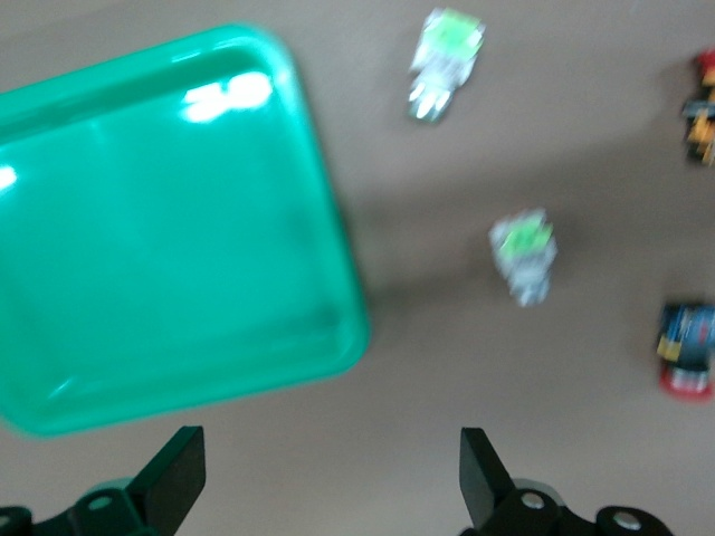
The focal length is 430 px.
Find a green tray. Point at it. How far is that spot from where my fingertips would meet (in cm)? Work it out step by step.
Where the fingertips would meet: at (333, 436), depth: about 16.4 cm
Green tray: at (169, 245), depth: about 35.4 cm
Forward = object depth - fingertip depth = 35.4 - 16.4 = 19.0 cm
Right of the fingertips: about -14.7 cm
Down from the fingertips: about -8.5 cm
Straight-line distance = sqrt(forward^2 + right^2 + down^2) = sqrt(19.0^2 + (-14.7)^2 + (-8.5)^2) = 25.5 cm
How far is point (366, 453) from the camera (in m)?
0.419
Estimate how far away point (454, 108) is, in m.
0.317
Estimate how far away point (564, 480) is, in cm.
42.5
